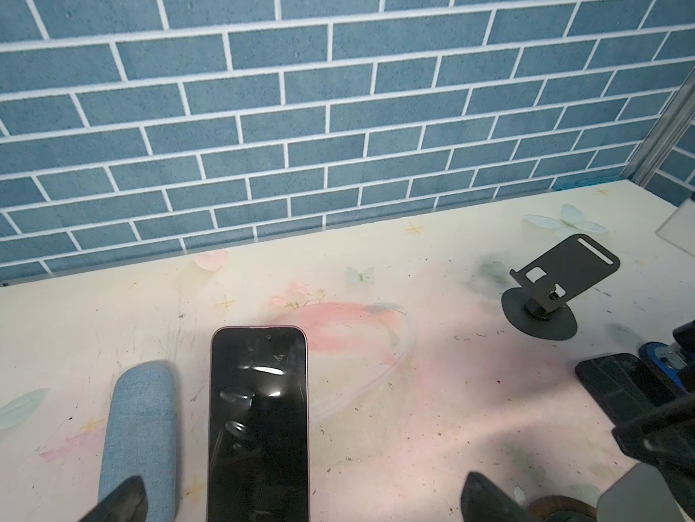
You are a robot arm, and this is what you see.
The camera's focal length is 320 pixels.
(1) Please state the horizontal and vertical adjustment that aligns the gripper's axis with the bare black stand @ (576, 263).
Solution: 306 mm right / 32 mm down
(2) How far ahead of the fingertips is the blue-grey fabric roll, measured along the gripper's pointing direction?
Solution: 152 mm
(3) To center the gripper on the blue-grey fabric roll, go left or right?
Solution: Left
